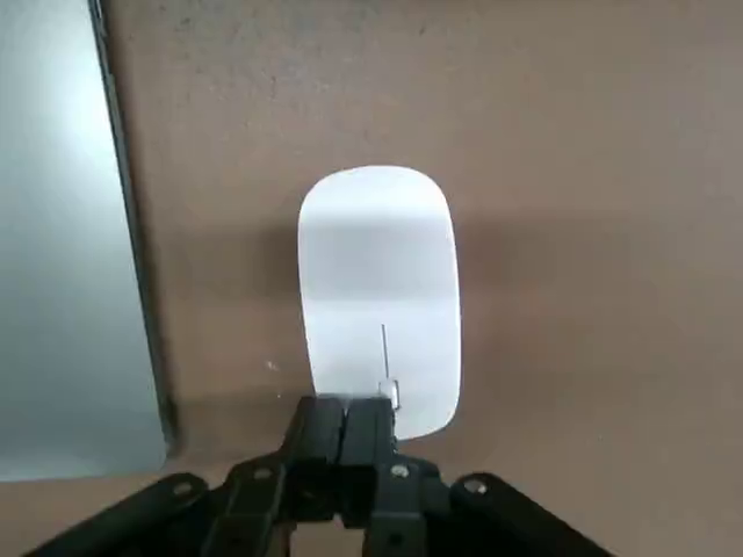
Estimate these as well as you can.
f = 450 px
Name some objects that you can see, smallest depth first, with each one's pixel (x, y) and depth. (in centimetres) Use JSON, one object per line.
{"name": "white computer mouse", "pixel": [377, 261], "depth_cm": 16.7}
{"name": "silver laptop", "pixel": [80, 395], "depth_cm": 17.9}

